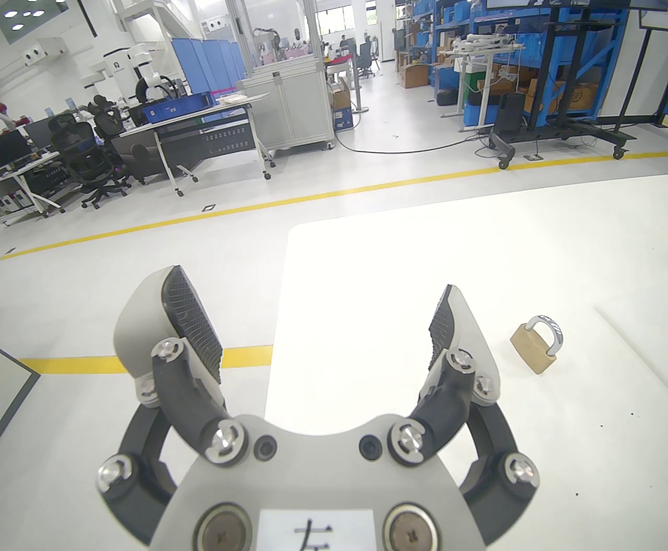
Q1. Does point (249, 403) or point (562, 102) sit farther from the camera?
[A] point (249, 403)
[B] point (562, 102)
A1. B

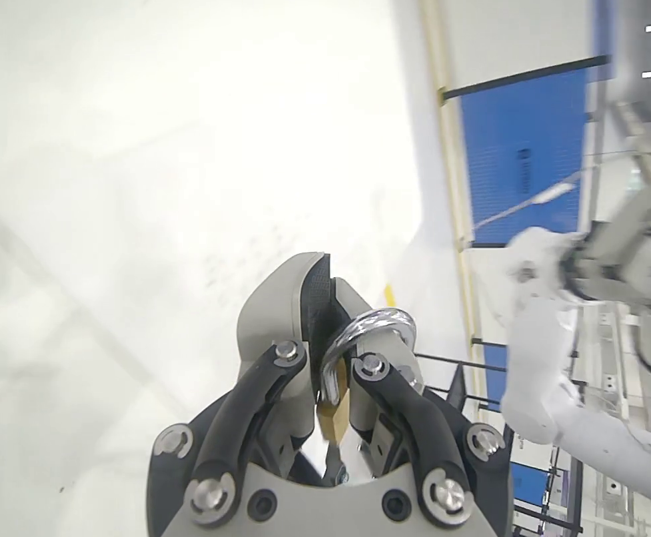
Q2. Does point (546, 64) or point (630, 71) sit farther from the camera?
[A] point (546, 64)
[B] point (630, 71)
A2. B

